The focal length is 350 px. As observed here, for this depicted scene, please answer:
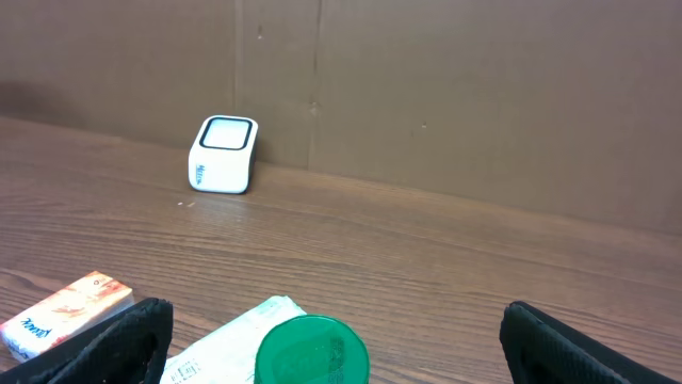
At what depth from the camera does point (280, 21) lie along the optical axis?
564 millimetres

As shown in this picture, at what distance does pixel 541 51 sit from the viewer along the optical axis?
512mm

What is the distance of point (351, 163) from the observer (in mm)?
637

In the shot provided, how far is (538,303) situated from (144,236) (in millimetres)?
467

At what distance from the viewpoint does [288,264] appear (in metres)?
0.399

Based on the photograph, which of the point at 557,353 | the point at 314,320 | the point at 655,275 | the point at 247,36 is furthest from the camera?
the point at 247,36

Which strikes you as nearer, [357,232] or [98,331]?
[98,331]

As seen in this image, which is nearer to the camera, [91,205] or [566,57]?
[91,205]

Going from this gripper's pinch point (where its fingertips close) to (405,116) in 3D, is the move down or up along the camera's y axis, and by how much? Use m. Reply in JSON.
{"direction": "up", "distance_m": 0.160}

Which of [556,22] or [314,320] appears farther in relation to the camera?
[556,22]

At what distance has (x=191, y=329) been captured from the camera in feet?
0.996

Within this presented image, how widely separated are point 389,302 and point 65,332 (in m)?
0.280

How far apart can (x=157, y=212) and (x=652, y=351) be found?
58.6 cm

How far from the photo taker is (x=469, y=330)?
0.339 metres

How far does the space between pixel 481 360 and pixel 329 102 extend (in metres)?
0.446

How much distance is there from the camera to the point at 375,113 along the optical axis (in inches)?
23.33

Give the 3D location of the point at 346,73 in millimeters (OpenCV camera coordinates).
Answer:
(15, -196, 575)

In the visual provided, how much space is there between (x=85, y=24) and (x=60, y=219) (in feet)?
1.408

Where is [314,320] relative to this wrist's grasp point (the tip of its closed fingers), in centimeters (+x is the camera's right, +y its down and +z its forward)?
(-1.4, 4.8, 12.5)

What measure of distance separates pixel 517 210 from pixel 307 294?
16.60 inches

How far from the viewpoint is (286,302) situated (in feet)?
0.995

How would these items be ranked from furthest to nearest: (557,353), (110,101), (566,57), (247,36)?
(110,101) > (247,36) > (566,57) > (557,353)

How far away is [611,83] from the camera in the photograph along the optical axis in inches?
20.15

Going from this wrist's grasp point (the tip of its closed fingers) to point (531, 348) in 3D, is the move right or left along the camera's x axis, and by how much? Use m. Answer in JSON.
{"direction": "right", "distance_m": 0.046}

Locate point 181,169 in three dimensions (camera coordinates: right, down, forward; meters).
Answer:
(-0.272, -0.038, 0.599)

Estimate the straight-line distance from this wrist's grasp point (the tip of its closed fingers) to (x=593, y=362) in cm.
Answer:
5.7

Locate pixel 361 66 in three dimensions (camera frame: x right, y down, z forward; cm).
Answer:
(3.9, -20.4, 56.7)
